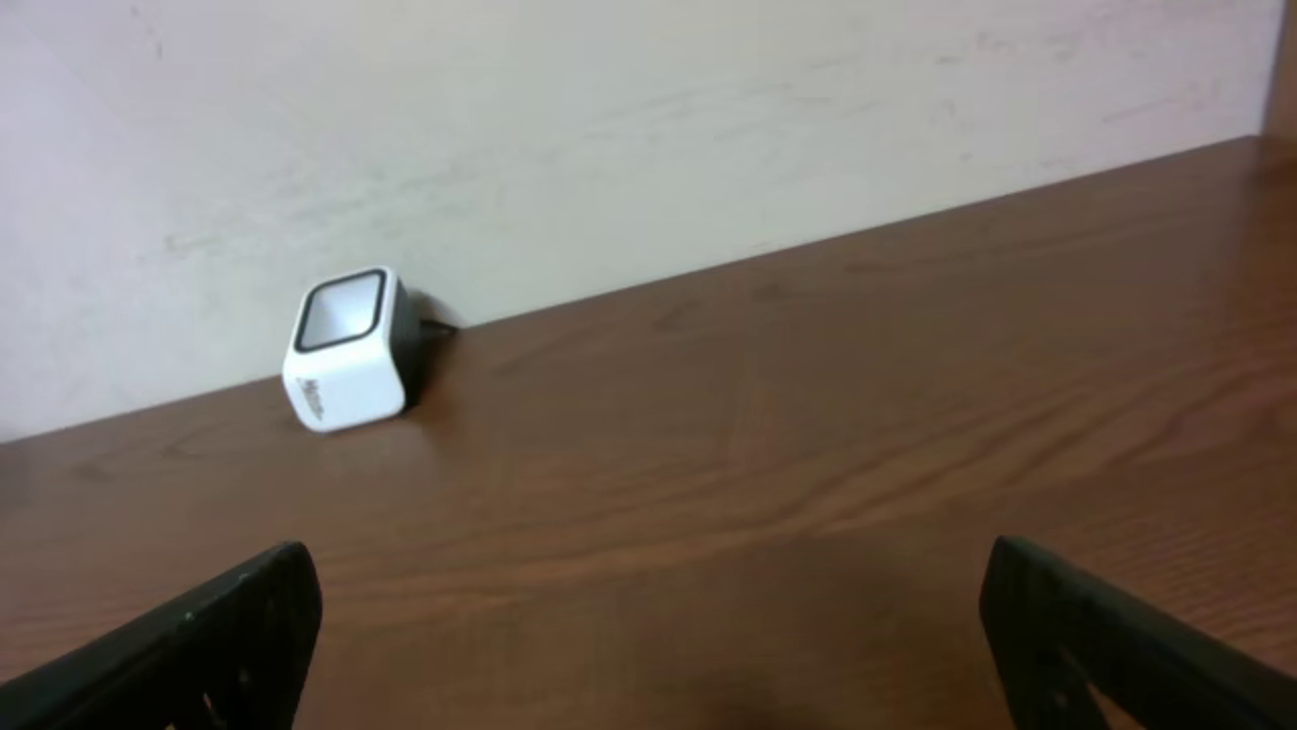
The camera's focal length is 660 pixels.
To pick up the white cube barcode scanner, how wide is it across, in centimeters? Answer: 10.9 cm
